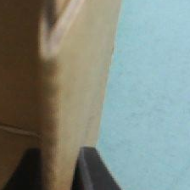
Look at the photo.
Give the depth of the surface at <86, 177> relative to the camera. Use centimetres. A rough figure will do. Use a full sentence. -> The range from the camera to the surface at <86, 177> is 10 cm.
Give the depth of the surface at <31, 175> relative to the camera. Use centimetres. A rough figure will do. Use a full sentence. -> The range from the camera to the surface at <31, 175> is 10 cm.
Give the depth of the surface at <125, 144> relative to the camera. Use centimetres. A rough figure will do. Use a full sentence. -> The range from the camera to the surface at <125, 144> is 25 cm.
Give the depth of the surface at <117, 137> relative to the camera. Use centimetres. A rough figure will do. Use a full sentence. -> The range from the camera to the surface at <117, 137> is 25 cm.
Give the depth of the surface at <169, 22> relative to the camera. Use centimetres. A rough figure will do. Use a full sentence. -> The range from the camera to the surface at <169, 22> is 29 cm.
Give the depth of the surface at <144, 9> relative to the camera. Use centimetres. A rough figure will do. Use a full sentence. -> The range from the camera to the surface at <144, 9> is 29 cm.
